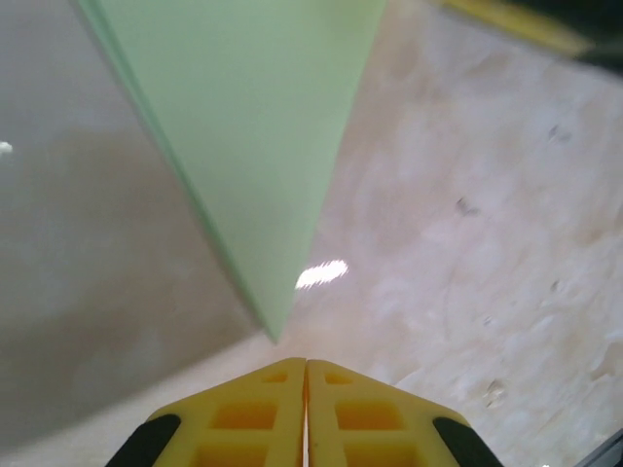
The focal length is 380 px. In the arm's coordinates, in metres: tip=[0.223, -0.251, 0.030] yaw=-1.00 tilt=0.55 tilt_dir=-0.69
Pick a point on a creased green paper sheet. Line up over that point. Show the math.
Creased green paper sheet: pixel (240, 87)
Spot straight below the gripper: (274, 339)
Error right in the picture ≈ -0.006 m
Error up in the picture ≈ 0.068 m
Picture right, in the arm's axes = (cos(yaw), sin(yaw)) = (cos(-1.00), sin(-1.00)) = (0.540, -0.841)
Picture up, in the arm's axes = (-sin(yaw), cos(yaw)) = (0.841, 0.540)
Move = error right × picture right + error up × picture up = -0.006 × (0.540, -0.841) + 0.068 × (0.841, 0.540) = (0.054, 0.042) m
Goal = tip + move = (0.223, -0.251) + (0.054, 0.042) = (0.277, -0.209) m
Distance to move = √(0.054² + 0.042²) = 0.068 m
Lined up before moving (within 0.02 m)? 0.068 ≥ 0.02, so no
